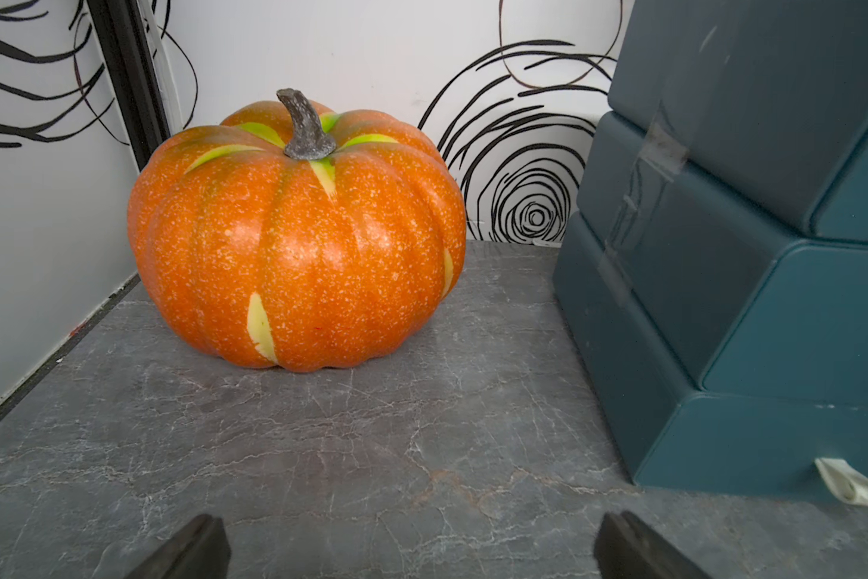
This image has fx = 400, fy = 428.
Question: How far should I advance the hand so its fingertips are level with the drawer @ (695, 439)?
Answer: 9.2 centimeters

Question: left or right of the jaws: the drawer @ (695, 439)
Answer: Right

